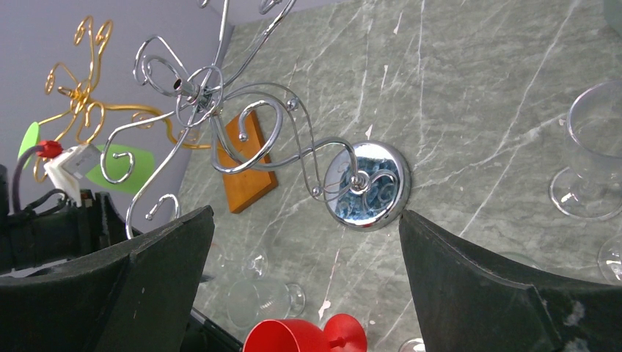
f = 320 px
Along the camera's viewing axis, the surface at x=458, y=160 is 17.6 in out.
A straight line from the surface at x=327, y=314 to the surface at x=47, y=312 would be 19.0 in long.
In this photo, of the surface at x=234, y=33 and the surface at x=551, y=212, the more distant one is the surface at x=234, y=33.
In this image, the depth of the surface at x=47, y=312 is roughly 2.3 in.
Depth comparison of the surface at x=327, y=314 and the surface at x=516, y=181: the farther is the surface at x=327, y=314.
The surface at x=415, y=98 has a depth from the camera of 20.0 in.
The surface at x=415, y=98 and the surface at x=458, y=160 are 5.0 in apart.
